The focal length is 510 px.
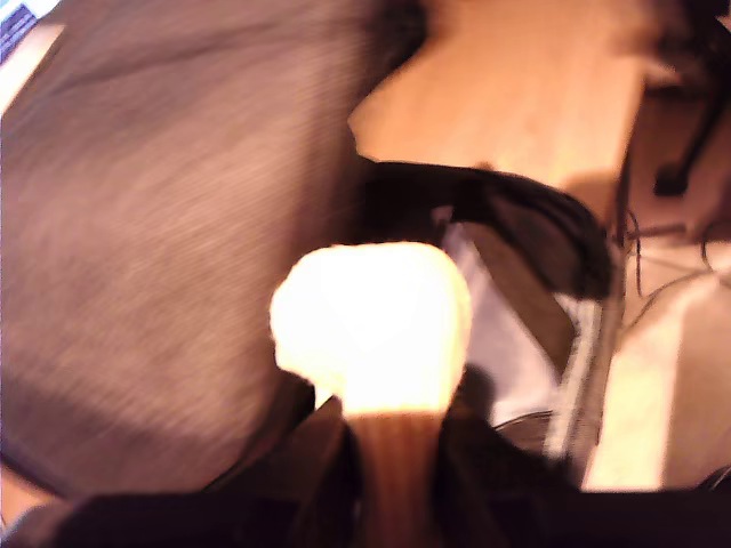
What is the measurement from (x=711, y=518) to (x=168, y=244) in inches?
5.52

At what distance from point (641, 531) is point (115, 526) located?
5.4 centimetres

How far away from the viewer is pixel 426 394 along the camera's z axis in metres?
0.10

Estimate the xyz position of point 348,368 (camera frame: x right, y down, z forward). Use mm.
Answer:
(-5, 18, 104)

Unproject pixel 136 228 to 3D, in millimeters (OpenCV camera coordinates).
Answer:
(-68, -15, 150)

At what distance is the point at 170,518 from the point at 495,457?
0.179 ft

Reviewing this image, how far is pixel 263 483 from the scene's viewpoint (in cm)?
8.2

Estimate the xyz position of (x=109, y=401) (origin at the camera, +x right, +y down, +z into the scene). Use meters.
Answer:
(-0.074, 0.034, 0.146)

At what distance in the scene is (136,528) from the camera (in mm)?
54

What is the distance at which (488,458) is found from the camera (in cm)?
8.9

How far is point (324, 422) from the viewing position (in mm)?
104

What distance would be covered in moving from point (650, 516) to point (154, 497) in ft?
0.18

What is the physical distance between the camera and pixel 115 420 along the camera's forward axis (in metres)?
0.15

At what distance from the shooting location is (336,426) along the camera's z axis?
10.3 cm

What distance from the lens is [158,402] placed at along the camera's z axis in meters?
0.15

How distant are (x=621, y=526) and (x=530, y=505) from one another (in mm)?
11

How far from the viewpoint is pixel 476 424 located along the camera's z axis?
102mm
